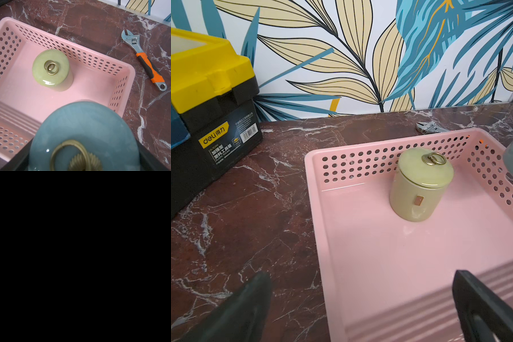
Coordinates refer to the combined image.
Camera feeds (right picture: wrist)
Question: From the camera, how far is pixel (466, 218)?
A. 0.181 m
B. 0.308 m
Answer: B

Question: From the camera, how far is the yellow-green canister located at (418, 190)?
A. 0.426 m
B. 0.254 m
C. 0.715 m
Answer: B

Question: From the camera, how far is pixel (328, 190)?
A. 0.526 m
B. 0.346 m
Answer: B

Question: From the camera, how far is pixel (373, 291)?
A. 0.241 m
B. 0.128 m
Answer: A

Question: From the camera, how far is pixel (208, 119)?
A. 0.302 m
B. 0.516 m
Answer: A

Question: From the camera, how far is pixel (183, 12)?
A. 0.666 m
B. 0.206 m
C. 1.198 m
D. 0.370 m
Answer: D

